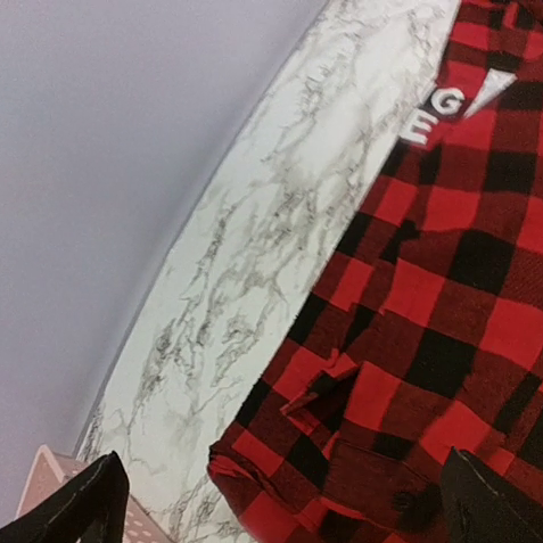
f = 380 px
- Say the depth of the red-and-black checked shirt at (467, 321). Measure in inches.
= 8.7
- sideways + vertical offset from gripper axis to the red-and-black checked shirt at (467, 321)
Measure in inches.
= 4.6 right; 1.1 down
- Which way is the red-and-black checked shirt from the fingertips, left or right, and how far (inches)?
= 4.6 right
